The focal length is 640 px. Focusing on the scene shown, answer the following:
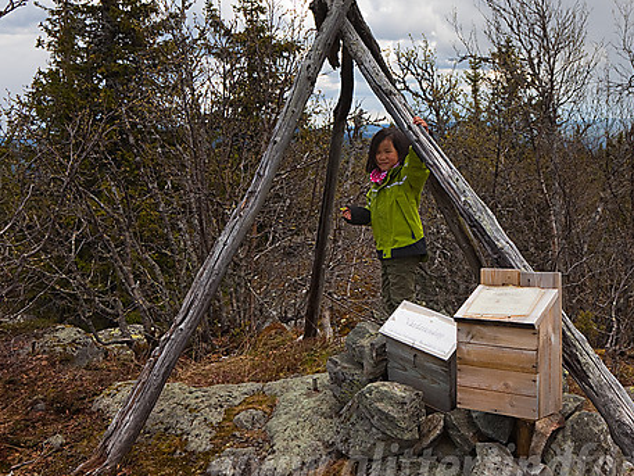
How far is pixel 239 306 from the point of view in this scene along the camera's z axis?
793cm

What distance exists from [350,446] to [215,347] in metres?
3.57

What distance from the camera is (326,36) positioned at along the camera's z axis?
16.5 feet

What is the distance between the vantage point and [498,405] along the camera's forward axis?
11.3ft

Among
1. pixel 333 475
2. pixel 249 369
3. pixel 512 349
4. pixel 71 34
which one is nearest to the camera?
pixel 512 349

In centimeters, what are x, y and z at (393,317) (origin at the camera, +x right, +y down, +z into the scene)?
(54, 55, 444)

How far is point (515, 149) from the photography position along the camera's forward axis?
8396 millimetres

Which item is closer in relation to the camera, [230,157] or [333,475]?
[333,475]

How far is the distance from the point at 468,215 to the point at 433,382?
1.15 m

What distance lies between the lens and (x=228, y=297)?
8059mm

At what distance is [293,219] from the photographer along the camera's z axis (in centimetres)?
830

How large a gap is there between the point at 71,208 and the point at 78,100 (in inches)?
165

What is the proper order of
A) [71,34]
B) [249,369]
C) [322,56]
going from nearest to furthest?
1. [322,56]
2. [249,369]
3. [71,34]

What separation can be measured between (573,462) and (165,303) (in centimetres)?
494

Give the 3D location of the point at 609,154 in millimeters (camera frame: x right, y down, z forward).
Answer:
(3907, -1110, 8184)

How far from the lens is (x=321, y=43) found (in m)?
5.01

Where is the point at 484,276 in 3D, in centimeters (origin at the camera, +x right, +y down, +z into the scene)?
(103, 24, 383)

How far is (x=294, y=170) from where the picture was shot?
753 cm

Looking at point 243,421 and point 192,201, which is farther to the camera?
point 192,201

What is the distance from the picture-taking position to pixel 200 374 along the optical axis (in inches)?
253

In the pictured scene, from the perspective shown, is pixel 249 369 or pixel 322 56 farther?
pixel 249 369

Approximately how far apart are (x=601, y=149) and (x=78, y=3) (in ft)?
30.2

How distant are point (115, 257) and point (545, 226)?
209 inches
